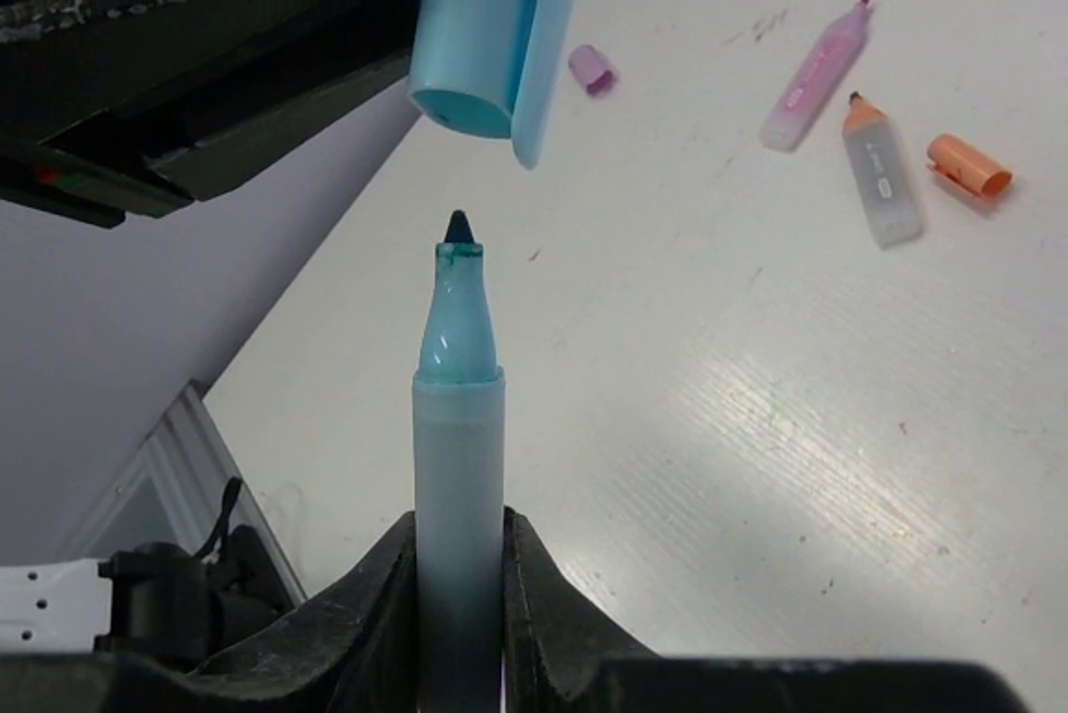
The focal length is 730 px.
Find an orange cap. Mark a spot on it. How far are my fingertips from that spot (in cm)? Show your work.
Where the fingertips would meet: pixel (464, 530), depth ≈ 14.9 cm
Orange cap: pixel (959, 162), depth ≈ 37.4 cm
Ahead = object depth - fingertip depth = 37.4 - 14.9 = 22.5 cm
Right of the fingertips ≈ 25.0 cm
Down from the fingertips ≈ -16.3 cm
Straight-line distance = √(ahead² + right² + down²) = √(22.5² + 25.0² + (-16.3)²) = 37.4 cm
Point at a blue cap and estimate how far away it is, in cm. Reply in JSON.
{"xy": [485, 60], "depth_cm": 9.5}
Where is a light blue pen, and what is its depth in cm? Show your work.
Pixel: (458, 380)
Edge pixels: (417, 518), (502, 518)
Apparent size = 502 - 417 = 85 px
True size ≈ 1.3 cm
Depth = focal length · true size / apparent size = 730 · 1.3 / 85 = 11.2 cm
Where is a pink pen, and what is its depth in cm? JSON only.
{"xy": [832, 56], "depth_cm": 44.5}
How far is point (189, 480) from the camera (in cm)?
68.9
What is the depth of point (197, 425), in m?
0.710
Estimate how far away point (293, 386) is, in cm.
65.0
